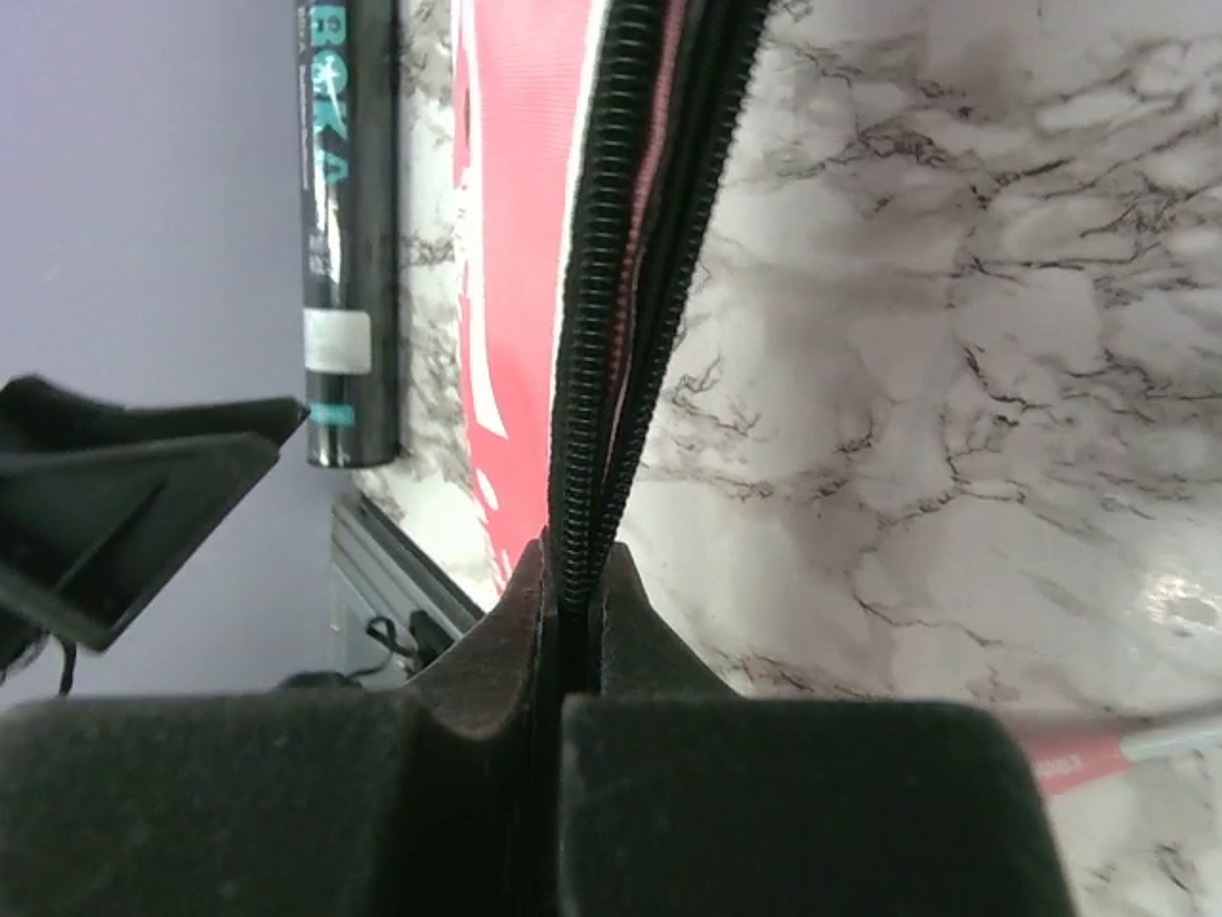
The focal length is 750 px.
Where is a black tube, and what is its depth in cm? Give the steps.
Pixel: (346, 37)
Edges: (302, 234), (396, 234)
Size in pixels = 396 − 302 = 94 px
Real size ≈ 6.4 cm
Distance from the camera = focal length × real size ÷ size in pixels = 750 × 6.4 ÷ 94 = 51.1 cm
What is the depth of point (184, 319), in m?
0.586
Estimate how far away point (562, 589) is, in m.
0.111
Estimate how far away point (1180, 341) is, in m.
0.195
